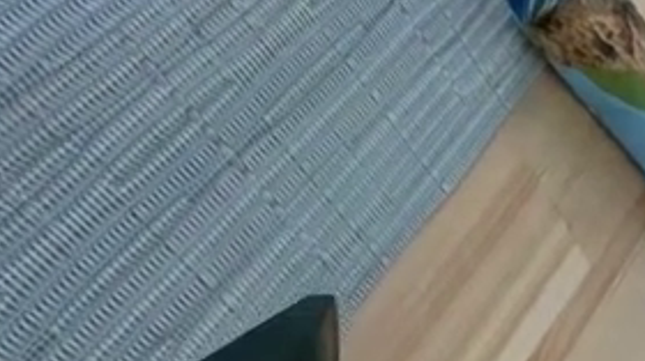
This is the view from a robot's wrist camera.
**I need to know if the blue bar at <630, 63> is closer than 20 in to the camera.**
Yes

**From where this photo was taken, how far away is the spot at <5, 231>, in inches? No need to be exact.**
5 in or so.

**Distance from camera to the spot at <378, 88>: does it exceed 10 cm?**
Yes

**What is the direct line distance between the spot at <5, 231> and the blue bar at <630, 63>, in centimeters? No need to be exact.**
Roughly 15 cm in a straight line.

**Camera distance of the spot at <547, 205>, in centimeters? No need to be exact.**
Roughly 20 cm from the viewpoint.

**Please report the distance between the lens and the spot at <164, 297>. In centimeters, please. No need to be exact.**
Somewhere near 15 cm.

